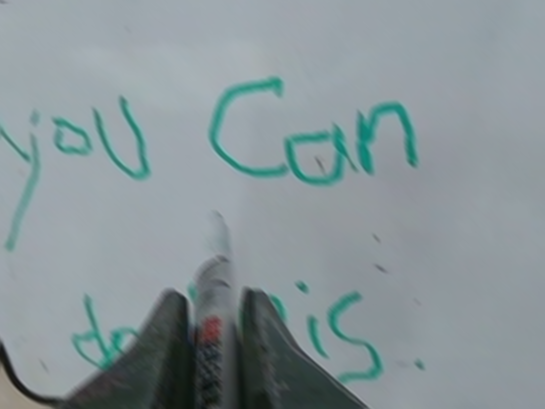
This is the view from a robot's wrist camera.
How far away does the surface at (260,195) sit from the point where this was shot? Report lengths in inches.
10.6
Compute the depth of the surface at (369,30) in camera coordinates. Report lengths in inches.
9.1
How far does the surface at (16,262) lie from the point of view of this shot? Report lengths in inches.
12.7
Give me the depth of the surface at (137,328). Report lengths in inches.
12.6
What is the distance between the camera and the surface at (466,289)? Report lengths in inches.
10.4
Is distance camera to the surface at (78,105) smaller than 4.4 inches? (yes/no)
no
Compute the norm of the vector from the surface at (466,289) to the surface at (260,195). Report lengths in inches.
3.4
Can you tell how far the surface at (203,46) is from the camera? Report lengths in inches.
9.8
